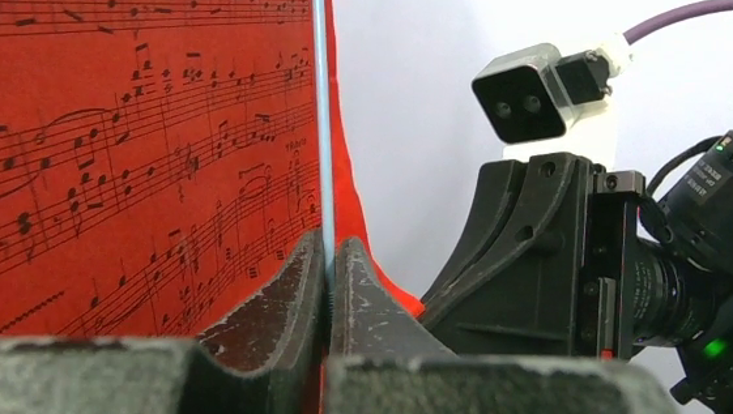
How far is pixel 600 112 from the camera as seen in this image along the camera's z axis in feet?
0.893

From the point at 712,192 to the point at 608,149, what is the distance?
57 mm

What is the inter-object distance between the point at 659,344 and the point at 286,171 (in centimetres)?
21.8

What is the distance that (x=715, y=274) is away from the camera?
11.32 inches

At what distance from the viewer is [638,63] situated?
56.7 centimetres

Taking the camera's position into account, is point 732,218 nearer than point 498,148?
Yes

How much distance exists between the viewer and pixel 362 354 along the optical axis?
0.249ft

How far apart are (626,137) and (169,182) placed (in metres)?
0.565

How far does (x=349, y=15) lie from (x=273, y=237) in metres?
0.506

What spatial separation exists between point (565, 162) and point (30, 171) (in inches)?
7.92

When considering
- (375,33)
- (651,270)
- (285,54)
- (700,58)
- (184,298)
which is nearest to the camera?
(184,298)

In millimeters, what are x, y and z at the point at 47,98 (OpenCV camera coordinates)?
(-59, -20, 102)

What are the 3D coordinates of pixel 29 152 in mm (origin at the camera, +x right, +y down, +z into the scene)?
(-63, -10, 104)

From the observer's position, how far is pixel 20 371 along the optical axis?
3.4 centimetres

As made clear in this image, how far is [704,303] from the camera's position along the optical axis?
0.291 m

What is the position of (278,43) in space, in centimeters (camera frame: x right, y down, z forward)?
(-2.8, -5.2, 17.7)

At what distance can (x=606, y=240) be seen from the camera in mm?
244

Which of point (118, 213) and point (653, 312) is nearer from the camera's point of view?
point (118, 213)

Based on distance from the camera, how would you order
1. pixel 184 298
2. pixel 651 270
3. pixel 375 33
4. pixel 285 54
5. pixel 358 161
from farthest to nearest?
1. pixel 358 161
2. pixel 375 33
3. pixel 651 270
4. pixel 285 54
5. pixel 184 298

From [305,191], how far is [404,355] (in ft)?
0.448

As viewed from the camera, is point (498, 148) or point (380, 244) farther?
point (380, 244)

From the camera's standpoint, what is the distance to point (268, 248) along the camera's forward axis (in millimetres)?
184

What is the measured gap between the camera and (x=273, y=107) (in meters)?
0.178
